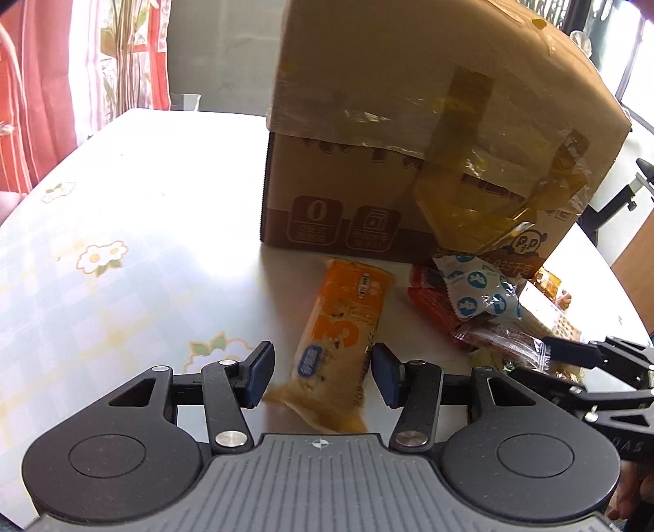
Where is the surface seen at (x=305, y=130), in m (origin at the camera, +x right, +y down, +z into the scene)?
(-0.009, -0.086, 0.165)

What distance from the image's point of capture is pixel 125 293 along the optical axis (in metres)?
0.181

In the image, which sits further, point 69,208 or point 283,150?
point 69,208

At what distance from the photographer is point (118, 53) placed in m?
0.353

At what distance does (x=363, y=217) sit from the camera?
0.708 ft

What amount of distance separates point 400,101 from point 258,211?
15.9 cm

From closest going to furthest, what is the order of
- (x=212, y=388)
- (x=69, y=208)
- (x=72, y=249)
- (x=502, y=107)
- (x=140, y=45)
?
(x=212, y=388) → (x=502, y=107) → (x=72, y=249) → (x=69, y=208) → (x=140, y=45)

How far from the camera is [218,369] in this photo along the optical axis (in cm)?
9.6

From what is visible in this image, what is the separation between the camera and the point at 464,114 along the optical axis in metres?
0.153

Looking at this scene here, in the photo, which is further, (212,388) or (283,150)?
(283,150)

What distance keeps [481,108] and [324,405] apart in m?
0.191

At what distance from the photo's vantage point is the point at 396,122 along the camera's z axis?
161 mm

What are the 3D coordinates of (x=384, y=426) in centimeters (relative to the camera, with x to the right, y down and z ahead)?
(3.7, 8.6, 15.9)

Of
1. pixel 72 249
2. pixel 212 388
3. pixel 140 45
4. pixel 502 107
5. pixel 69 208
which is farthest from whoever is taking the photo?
pixel 140 45

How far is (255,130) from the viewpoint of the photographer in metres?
0.397

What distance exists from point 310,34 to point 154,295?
0.187 m

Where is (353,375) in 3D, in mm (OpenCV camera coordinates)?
(15, 46, 138)

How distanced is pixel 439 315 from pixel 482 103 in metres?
0.148

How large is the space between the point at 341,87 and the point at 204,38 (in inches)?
53.34

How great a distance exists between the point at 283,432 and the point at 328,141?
0.166 meters

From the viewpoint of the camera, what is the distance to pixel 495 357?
186mm

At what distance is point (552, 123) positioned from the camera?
148 millimetres

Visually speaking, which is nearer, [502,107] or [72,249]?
[502,107]
